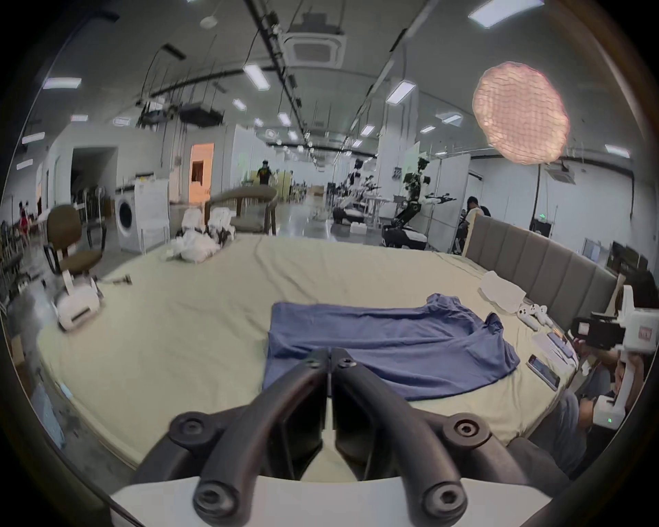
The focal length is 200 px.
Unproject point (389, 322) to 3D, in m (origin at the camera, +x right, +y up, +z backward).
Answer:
(0.155, -0.153, -0.477)

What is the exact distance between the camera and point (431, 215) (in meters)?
3.427

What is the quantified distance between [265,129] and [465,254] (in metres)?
8.305

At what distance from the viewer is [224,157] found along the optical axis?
561.8cm

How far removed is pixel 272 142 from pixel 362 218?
5.698m

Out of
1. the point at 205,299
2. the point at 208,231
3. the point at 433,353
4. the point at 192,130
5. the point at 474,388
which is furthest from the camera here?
the point at 192,130

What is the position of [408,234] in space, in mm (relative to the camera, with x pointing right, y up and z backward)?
(1185, 445, -2745)

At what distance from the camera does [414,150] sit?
11.668 ft

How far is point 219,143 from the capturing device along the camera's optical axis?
213.58 inches

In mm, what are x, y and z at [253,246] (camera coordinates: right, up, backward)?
(-378, 87, -912)

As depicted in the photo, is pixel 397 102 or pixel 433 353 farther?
pixel 397 102

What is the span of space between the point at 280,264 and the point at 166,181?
2422mm

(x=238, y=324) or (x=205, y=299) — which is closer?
(x=238, y=324)

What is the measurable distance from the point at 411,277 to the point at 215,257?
0.834 meters

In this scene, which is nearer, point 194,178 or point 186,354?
point 186,354

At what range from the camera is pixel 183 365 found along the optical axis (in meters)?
0.259

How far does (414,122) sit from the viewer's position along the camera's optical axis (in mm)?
4934

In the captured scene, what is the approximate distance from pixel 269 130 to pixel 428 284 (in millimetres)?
8485

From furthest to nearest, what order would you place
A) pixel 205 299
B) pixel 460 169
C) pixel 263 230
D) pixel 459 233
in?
pixel 459 233
pixel 460 169
pixel 263 230
pixel 205 299

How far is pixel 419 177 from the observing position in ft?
8.107

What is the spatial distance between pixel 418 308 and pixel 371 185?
411.1 cm

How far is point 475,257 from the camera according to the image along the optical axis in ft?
3.785

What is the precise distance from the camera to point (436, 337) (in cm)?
42.2
